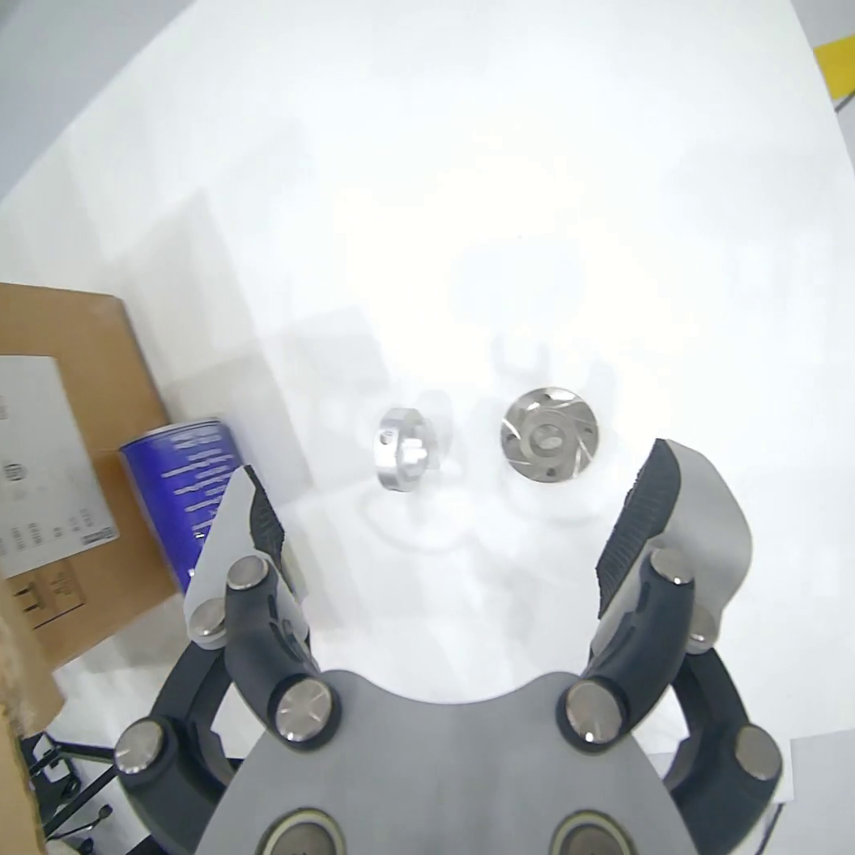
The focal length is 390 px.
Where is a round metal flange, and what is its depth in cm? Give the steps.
Location: (550, 431)
Edge pixels: (500, 434), (598, 434)
Apparent size = 598 - 500 = 98 px
Physical size ≈ 5.8 cm
Distance = focal length * physical size / apparent size = 390 * 5.8 / 98 = 23.1 cm
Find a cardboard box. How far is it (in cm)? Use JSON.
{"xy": [74, 601], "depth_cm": 20.7}
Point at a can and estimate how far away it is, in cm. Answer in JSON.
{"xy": [182, 467], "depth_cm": 24.2}
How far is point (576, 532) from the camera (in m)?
0.243
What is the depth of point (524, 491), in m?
0.247
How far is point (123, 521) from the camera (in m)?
0.244
